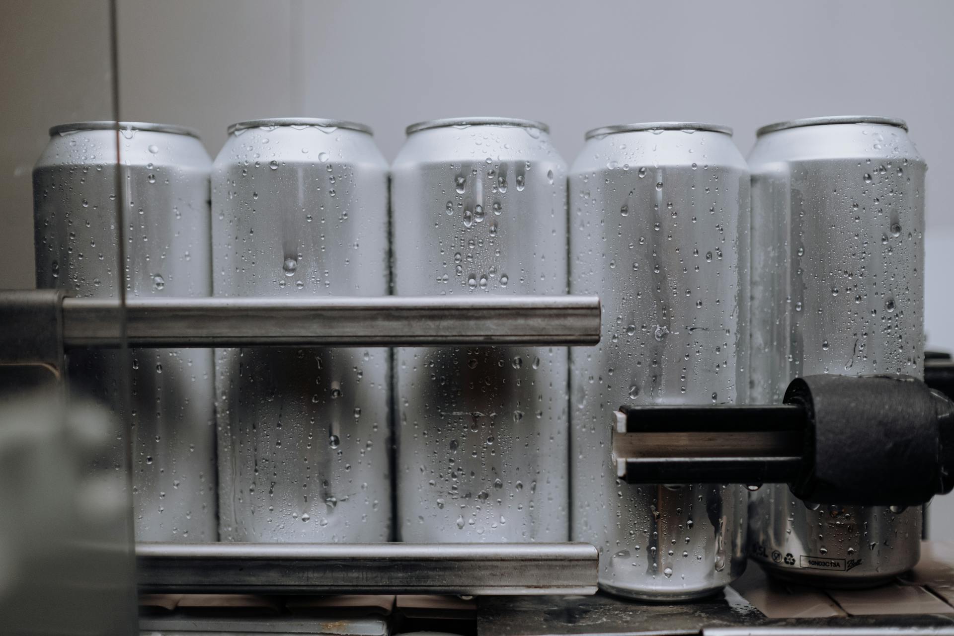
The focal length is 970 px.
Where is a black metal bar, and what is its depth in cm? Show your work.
Position in the image: (715, 418)
Edge pixels: (627, 418), (804, 418)
Apparent span = 804 - 627 = 177 px
Real span: about 6.1 cm
Distance = focal length * real span / apparent span = 970 * 6.1 / 177 = 33.4 cm
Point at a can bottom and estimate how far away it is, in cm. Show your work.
Position in the image: (830, 580)
Edge pixels: (765, 572), (906, 570)
Apparent span = sqrt((906 - 765)^2 + (572 - 570)^2) = 141 px
Real span: about 5.5 cm
Distance = focal length * real span / apparent span = 970 * 5.5 / 141 = 37.8 cm
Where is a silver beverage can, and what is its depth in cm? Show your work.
Position in the image: (657, 343)
Edge pixels: (657, 599), (665, 122)
Apparent span = sqrt((665 - 657)^2 + (599 - 122)^2) = 477 px
Real span: about 18.1 cm
Distance = focal length * real span / apparent span = 970 * 18.1 / 477 = 36.8 cm
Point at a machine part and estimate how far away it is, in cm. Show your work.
Position in the image: (334, 319)
Edge pixels: (0, 295), (596, 319)
Apparent span = sqrt((596 - 0)^2 + (319 - 295)^2) = 596 px
Real span: about 21.2 cm
Distance = focal length * real span / apparent span = 970 * 21.2 / 596 = 34.5 cm
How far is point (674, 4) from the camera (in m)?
0.501
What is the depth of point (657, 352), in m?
0.367
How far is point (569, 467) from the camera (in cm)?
39.0
